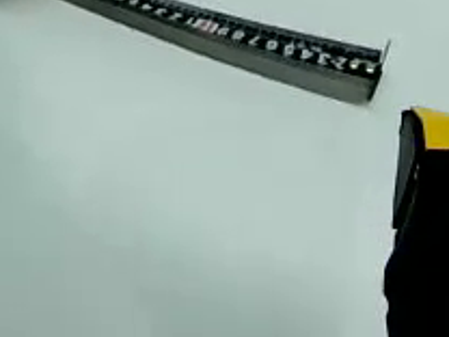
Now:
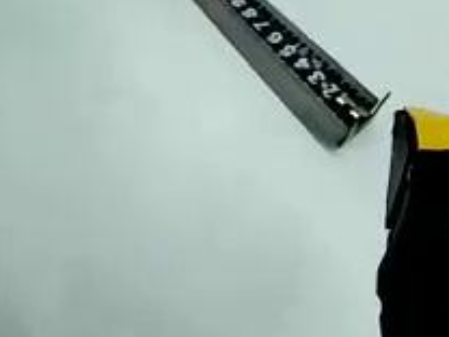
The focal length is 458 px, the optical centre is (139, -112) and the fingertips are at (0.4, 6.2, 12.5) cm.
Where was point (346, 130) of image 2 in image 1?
[372, 84]
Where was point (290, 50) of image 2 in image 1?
[290, 49]
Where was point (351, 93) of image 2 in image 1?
[359, 56]
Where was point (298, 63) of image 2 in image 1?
[303, 55]
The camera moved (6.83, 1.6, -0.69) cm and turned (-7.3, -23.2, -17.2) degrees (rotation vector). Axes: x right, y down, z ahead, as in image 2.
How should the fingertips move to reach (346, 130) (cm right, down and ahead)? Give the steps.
In image 1: (372, 84)
Lens distortion: noticeable, but triangulation still works here
With the camera's turn undone = (372, 84) rotated by (7.3, 23.2, 17.2) degrees = (561, 175)
Disparity in x = 561 − 346 = 215 px
Pixels from centre = 561 − 139 = 422 px
Depth = (focal length × move right − pixels from centre × move ahead) ÷ disparity = (458 × 6.83 − 422 × (-0.69)) ÷ 215 = (3128.14 − (-291.18)) ÷ 215 = 3419.32 ÷ 215 = 15.9 cm
Right of the camera ≈ 8.7 cm
Down from the camera ≈ 10.2 cm
From the fingertips = (right, down, depth) − fingertips = (8.7, 10.2, 15.9) − (0.4, 6.2, 12.5) = (8.3, 4.0, 3.4) cm
Between the fingers? no
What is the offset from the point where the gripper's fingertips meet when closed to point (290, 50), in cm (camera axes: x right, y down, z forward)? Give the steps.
In image 1: (290, 49)
Lens distortion: noticeable, but triangulation still works here
With the camera's turn undone = (290, 49) rotated by (7.3, 23.2, 17.2) degrees = (462, 88)
Disparity in x = 462 − 290 = 172 px
Pixels from centre = 462 − 139 = 323 px
Depth = (focal length × move right − pixels from centre × move ahead) ÷ disparity = (458 × 6.83 − 323 × (-0.69)) ÷ 172 = (3128.14 − (-222.87)) ÷ 172 = 3351.01 ÷ 172 = 19.5 cm
Right of the camera ≈ 7.0 cm
Down from the camera ≈ 7.5 cm
From the fingertips = (right, down, depth) − fingertips = (7.0, 7.5, 19.5) − (0.4, 6.2, 12.5) = (6.6, 1.3, 7.0) cm
Between the fingers? no
